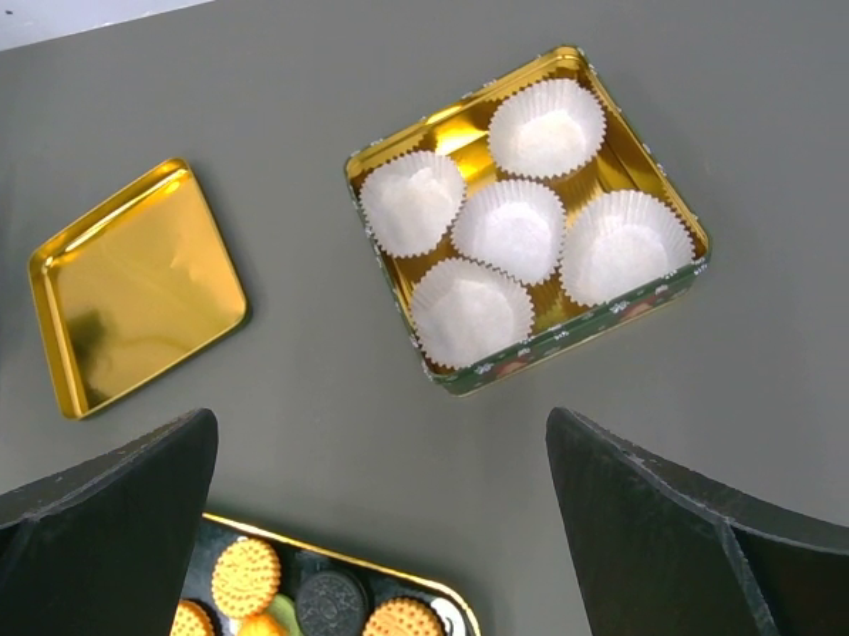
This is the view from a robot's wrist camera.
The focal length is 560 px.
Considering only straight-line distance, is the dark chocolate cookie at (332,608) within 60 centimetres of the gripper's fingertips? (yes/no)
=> Yes.
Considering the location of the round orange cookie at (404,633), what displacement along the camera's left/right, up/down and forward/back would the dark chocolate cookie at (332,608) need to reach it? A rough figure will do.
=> Right 4 centimetres; down 1 centimetre; back 2 centimetres.
